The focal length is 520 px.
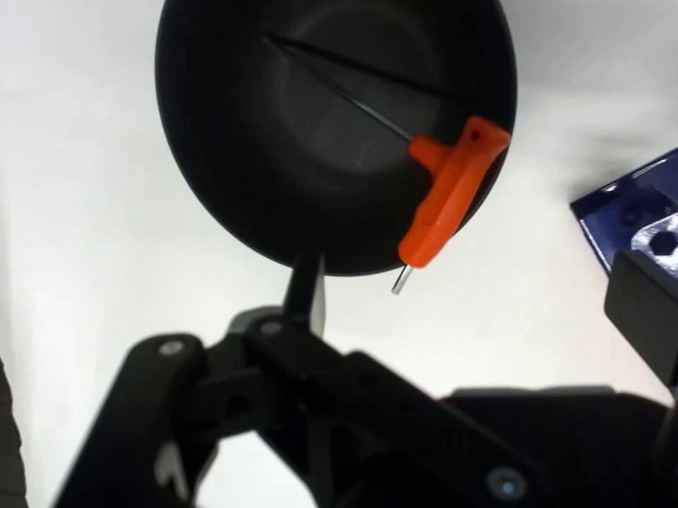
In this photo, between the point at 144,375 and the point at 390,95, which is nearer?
the point at 144,375

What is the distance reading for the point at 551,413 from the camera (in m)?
0.087

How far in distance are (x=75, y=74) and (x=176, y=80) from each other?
0.143 metres

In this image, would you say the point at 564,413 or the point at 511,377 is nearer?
the point at 564,413

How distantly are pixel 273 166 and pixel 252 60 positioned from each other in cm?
6.3

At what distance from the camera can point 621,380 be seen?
33.5 cm

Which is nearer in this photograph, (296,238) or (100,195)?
(296,238)

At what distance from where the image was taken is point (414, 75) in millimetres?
316

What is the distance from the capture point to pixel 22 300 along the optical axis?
1.480ft

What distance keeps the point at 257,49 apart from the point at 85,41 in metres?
0.134

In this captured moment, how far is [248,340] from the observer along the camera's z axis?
0.366ft

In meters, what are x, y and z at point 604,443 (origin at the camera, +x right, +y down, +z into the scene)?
(0.043, 0.031, 0.080)

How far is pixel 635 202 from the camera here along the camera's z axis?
0.269 meters

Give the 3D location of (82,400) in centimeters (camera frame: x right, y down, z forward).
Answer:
(-21.4, 12.4, 45.9)

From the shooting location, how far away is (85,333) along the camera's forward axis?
443mm

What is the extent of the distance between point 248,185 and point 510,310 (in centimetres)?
19.1

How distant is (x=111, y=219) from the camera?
0.409 m

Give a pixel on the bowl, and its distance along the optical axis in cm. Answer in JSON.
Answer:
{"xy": [313, 169], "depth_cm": 34.0}
